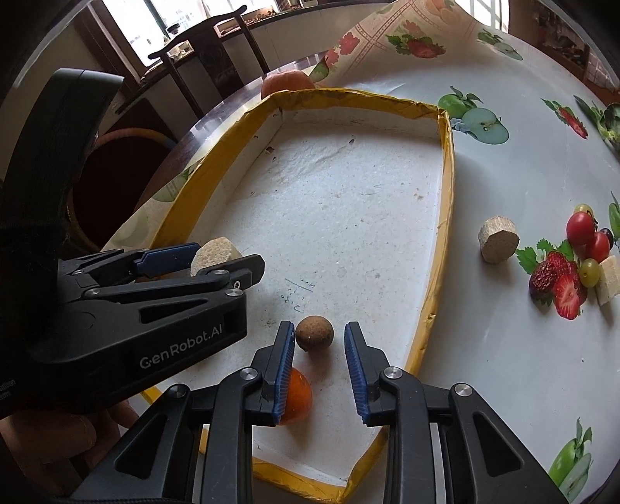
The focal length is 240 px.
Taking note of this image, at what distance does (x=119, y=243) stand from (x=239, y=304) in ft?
0.600

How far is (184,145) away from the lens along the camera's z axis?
15.07 inches

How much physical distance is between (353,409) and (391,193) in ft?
0.505

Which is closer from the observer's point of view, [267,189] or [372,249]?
[372,249]

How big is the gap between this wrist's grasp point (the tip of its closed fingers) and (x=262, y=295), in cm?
5.4

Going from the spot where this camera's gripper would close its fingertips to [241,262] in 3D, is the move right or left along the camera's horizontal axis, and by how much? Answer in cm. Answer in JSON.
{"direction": "left", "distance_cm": 4.4}

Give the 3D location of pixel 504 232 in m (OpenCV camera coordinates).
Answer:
(0.119, -0.022, 0.116)

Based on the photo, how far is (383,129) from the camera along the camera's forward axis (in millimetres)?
204

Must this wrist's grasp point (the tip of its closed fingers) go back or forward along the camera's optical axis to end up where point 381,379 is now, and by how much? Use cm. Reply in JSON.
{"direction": "back", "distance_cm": 5.6}

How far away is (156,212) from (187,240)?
6.3 centimetres

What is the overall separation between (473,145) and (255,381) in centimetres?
26.2

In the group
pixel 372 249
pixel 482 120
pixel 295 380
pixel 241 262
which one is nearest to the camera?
pixel 295 380

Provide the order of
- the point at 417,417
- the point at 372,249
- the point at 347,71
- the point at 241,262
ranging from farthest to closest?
the point at 347,71
the point at 372,249
the point at 241,262
the point at 417,417

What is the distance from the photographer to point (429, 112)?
16.5cm

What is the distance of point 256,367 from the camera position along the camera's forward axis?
0.266 ft

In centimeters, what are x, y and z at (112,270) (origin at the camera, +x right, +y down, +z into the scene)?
(-12.2, 0.2, 10.4)

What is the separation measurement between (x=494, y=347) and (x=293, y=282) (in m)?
0.144

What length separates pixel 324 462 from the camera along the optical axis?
107 mm

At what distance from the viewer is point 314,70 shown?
0.254 meters

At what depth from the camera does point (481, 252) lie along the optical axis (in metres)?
0.135

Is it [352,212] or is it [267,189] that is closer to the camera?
[352,212]

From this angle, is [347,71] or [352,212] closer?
[352,212]

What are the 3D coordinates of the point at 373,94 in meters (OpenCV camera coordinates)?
(0.054, -0.166, 0.181)

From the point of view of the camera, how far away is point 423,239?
0.498 ft

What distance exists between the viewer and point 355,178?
188 millimetres

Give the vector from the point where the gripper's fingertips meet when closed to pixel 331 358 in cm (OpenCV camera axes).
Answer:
(0.8, 1.8, 0.6)
